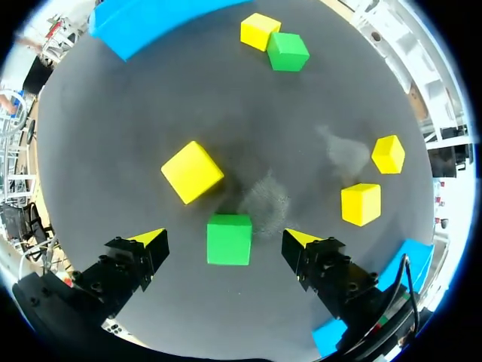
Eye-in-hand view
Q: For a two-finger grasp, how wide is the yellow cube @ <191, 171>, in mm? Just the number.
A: 30
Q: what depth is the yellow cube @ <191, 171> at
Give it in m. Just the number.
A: 0.098
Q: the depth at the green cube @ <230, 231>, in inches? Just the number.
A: 3.8
